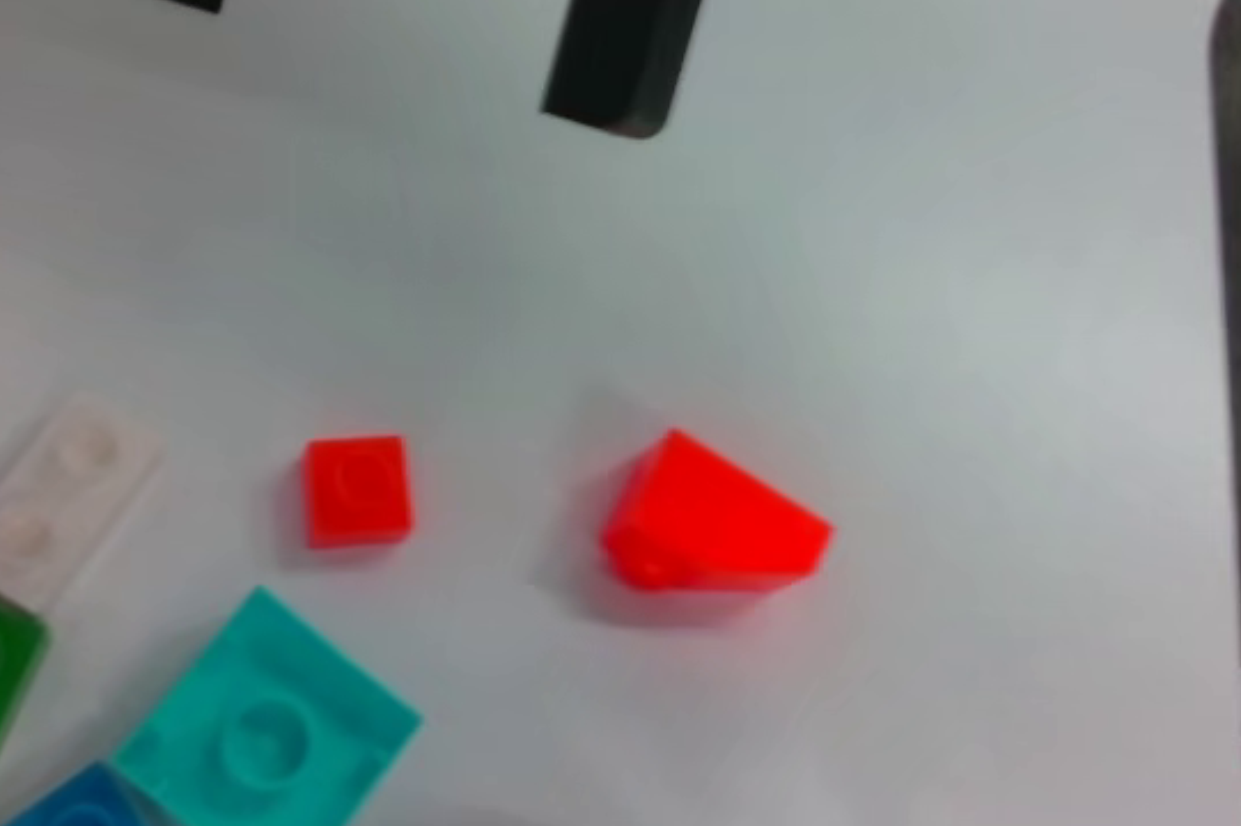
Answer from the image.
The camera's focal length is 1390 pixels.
Query: Measure the straight-line distance from the white block seen at (x=56, y=501) to the small red block seen at (x=356, y=492). (in cm)
Result: 4.5
Query: Measure the straight-line distance from the red wedge block seen at (x=716, y=521) to the teal block seen at (x=264, y=753). (in cm)
Result: 8.0
Query: What's the minimum gripper opening that fits around the red wedge block seen at (x=716, y=521)? (in cm)
Result: 3.1
